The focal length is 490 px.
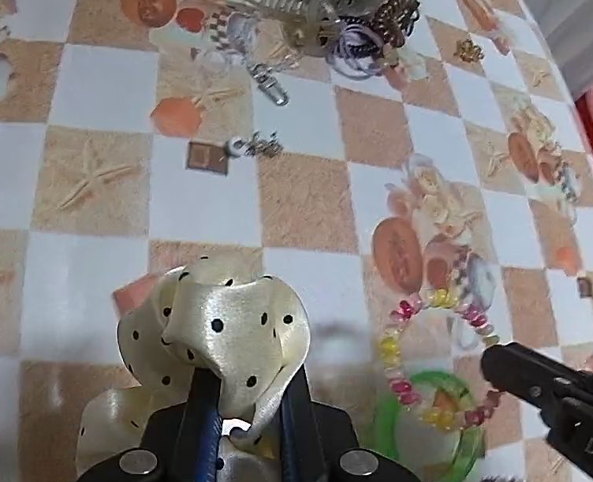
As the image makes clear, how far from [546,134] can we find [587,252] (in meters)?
0.130

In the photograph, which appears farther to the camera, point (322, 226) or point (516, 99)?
point (516, 99)

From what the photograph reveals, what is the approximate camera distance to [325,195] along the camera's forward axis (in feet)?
1.009

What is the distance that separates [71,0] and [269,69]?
151mm

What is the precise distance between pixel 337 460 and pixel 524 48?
0.571 metres

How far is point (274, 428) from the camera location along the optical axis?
104 millimetres

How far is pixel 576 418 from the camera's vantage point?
146 mm

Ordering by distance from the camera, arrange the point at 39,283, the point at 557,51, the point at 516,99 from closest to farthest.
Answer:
the point at 39,283 → the point at 516,99 → the point at 557,51

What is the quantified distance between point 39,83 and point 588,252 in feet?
1.577

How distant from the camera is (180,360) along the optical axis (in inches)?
4.25

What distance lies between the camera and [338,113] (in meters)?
0.340

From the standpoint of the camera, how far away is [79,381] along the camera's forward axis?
20.8 cm

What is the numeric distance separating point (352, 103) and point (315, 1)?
0.083 metres

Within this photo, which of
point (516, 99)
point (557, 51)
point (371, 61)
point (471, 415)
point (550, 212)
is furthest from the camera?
point (557, 51)

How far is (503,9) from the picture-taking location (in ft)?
1.727

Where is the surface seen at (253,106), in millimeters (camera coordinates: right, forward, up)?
(-27, 310, 89)

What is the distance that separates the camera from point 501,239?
366 mm

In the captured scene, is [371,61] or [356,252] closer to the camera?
[356,252]

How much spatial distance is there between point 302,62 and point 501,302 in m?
0.232

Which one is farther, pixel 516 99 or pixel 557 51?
pixel 557 51

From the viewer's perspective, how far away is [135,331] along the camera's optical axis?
0.118m

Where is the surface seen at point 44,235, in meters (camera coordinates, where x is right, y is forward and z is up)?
(-0.128, 0.224, 0.003)

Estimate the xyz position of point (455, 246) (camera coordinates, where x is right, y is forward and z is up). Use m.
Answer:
(0.115, 0.340, -0.004)
